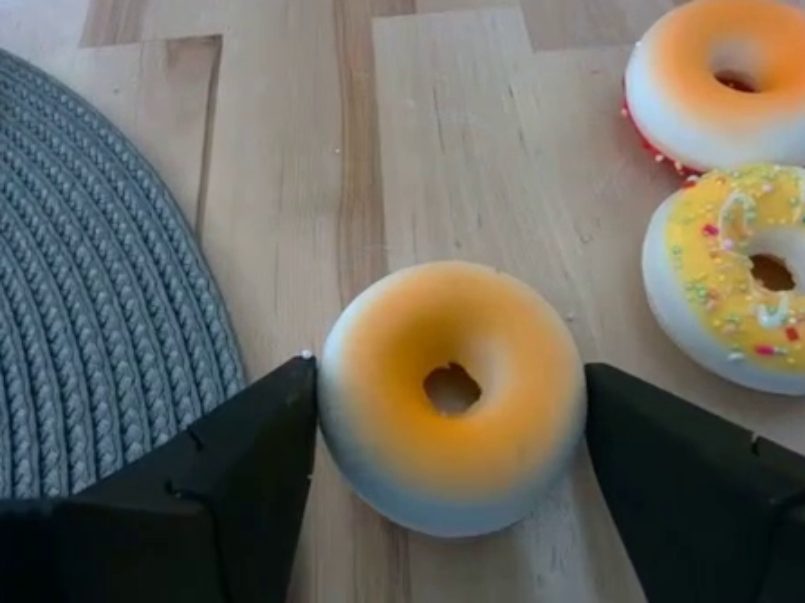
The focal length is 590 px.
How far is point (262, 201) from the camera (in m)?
0.141
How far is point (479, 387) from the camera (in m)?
0.109
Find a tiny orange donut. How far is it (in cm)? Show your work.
Position in the image: (453, 470)
Edges: (453, 262), (453, 535)
Apparent size = 535 - 262 = 273 px
True size ~ 4.7 cm
Depth = focal length * true size / apparent size = 590 * 4.7 / 273 = 10.2 cm
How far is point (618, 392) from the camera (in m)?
0.093
